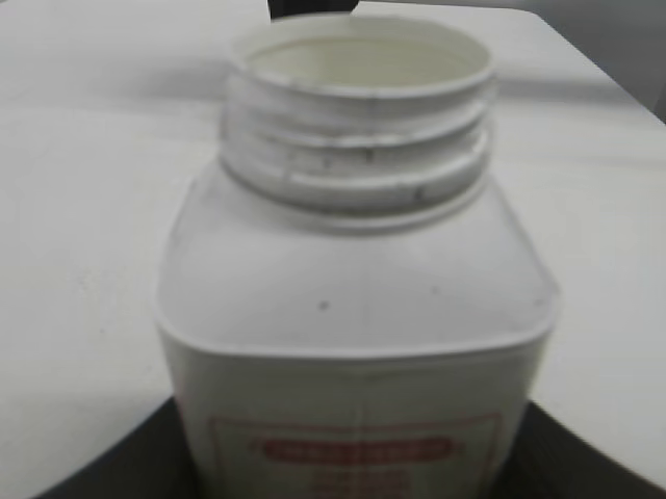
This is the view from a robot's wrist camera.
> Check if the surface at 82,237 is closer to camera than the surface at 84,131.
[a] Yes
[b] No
[a]
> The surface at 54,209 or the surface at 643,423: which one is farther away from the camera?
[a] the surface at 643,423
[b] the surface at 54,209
[b]
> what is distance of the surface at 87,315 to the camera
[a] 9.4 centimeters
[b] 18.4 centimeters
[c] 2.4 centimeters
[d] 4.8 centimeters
[b]
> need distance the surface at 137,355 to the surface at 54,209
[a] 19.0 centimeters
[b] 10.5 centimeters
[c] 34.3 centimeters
[b]
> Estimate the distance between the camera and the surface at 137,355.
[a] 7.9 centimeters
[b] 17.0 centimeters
[b]
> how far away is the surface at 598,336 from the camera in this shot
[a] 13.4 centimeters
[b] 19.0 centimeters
[b]
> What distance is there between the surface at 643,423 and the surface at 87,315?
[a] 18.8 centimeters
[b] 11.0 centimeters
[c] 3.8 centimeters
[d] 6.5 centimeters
[a]
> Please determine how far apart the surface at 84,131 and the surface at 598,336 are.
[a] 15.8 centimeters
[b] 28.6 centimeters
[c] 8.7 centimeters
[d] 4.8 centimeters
[b]
